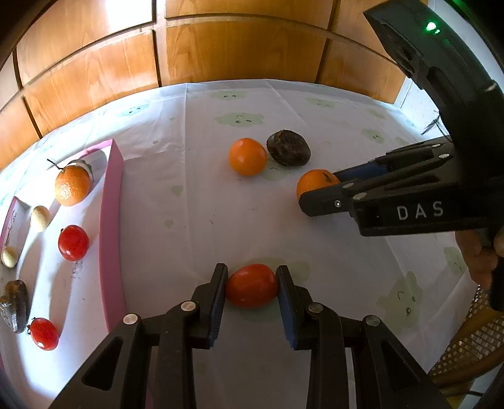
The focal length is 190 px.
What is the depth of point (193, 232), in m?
0.140
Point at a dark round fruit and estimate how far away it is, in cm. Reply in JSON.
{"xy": [287, 147], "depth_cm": 17.8}
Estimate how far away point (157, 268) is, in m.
0.120
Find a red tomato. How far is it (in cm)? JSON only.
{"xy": [252, 286], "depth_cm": 9.9}
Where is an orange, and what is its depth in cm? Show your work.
Position in the image: (247, 154)
Endpoints: (228, 156), (266, 156)
Span in the image = 266 - 228 = 38 px
Actual span ≈ 3.3 cm
Distance from the camera = focal length * actual span / span in the image = 190 * 3.3 / 38 = 16.5 cm
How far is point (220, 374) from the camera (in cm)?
8.7
